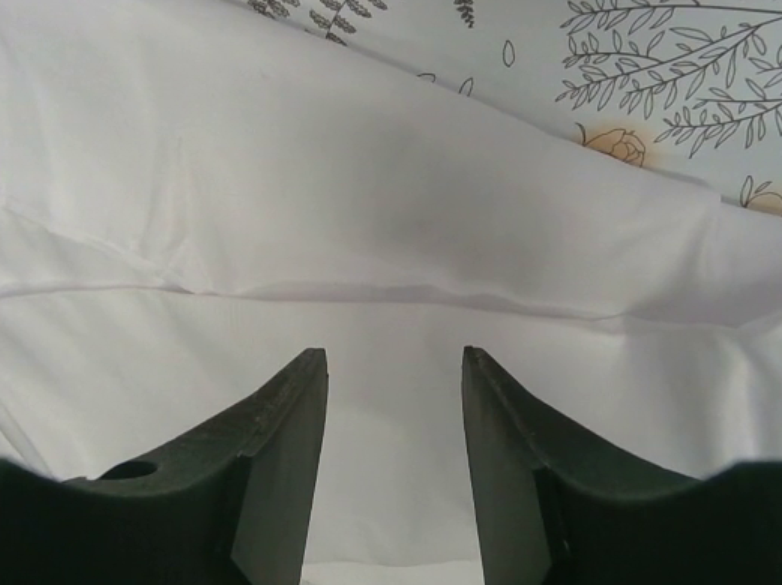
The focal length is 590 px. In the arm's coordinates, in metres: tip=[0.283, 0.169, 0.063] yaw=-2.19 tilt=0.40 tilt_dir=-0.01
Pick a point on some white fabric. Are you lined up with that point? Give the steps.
White fabric: pixel (138, 147)
Going straight down, the gripper lands at: (427, 273)
Gap right in the image ≈ -0.097 m
Gap up in the image ≈ 0.033 m
Image right, in the arm's axes = (cos(yaw), sin(yaw)) = (cos(-2.19), sin(-2.19)) = (-0.580, -0.814)
Image up, in the arm's axes = (-sin(yaw), cos(yaw)) = (0.814, -0.580)
Move = gap right · image right + gap up · image up = -0.097 · (-0.580, -0.814) + 0.033 · (0.814, -0.580) = (0.083, 0.060) m
New position = tip + move = (0.283, 0.169) + (0.083, 0.060) = (0.366, 0.229) m
Distance to move = √(0.083² + 0.060²) = 0.102 m
Lined up (within 0.02 m)? 0.102 ≥ 0.02, so no
